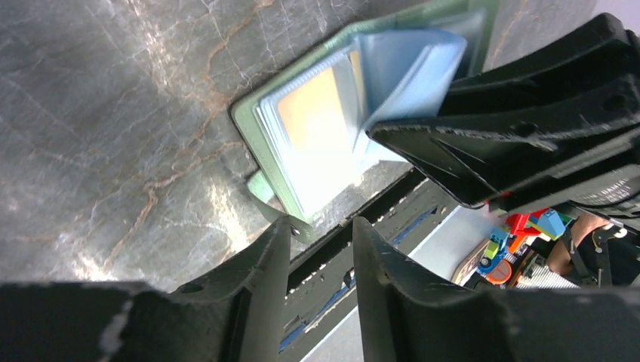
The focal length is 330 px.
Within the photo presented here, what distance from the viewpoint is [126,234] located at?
14.0 cm

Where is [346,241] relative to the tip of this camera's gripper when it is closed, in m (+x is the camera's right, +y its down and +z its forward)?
(0.021, 0.034, 0.142)

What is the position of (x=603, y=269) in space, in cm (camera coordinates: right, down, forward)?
(97.0, 30.4, 112.9)

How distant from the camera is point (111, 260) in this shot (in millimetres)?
141

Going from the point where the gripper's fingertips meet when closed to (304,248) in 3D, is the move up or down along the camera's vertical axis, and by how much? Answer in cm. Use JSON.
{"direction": "down", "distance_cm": 3.1}

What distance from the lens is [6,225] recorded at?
10.9 cm

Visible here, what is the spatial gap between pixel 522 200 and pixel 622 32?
0.301 feet

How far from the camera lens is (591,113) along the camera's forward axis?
137mm

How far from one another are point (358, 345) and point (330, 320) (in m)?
0.142

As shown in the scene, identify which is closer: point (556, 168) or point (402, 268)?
point (402, 268)

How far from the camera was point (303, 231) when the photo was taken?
228 mm

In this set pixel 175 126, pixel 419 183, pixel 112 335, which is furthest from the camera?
pixel 419 183

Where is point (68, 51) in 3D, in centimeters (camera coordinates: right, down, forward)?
(-7.9, -4.0, 9.9)

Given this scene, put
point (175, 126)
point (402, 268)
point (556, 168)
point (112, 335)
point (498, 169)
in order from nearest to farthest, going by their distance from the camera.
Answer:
1. point (112, 335)
2. point (402, 268)
3. point (175, 126)
4. point (556, 168)
5. point (498, 169)

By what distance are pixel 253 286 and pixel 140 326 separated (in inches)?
1.78

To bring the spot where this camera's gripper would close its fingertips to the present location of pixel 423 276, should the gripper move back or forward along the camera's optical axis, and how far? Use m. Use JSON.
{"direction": "back", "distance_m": 0.069}

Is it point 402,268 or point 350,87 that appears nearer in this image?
point 402,268

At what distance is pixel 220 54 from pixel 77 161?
0.065m

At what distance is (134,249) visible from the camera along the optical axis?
0.480 ft

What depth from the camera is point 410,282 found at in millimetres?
76

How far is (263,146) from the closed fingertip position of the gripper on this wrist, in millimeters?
50

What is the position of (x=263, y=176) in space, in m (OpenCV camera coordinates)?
(-0.034, -0.004, 0.179)

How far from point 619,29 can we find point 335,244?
0.222 metres

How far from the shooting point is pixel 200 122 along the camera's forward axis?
0.140 meters

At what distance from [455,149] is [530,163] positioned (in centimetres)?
3.8

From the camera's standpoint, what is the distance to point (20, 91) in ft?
0.314

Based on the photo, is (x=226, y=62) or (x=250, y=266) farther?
(x=226, y=62)
